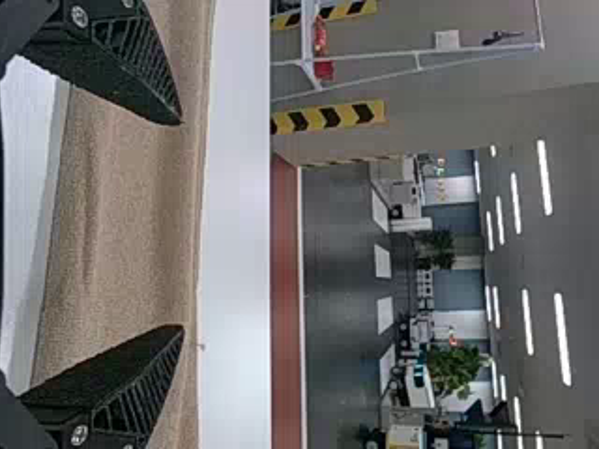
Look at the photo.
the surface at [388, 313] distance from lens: 7.62 metres
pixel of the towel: [116, 232]
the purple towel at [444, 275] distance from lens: not in this picture
